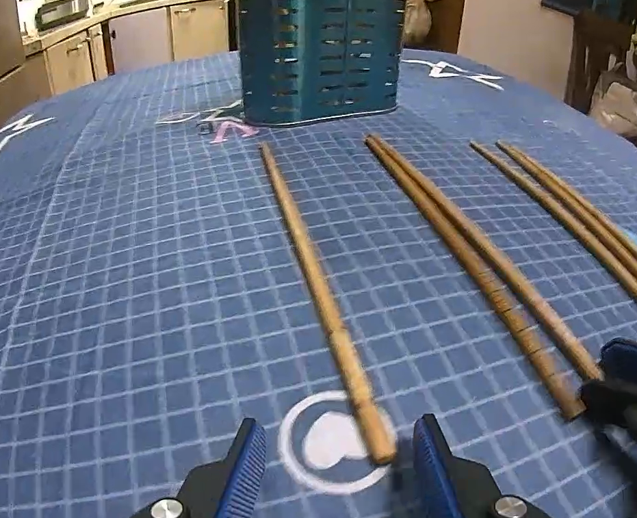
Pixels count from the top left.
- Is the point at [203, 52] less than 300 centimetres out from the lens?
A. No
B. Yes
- B
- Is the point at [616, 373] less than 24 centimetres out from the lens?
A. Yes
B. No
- A
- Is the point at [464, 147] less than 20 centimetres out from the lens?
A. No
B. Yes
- A
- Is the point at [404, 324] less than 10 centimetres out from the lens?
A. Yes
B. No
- B
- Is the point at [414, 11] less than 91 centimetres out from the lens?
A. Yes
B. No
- B
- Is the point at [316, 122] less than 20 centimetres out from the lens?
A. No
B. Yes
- A
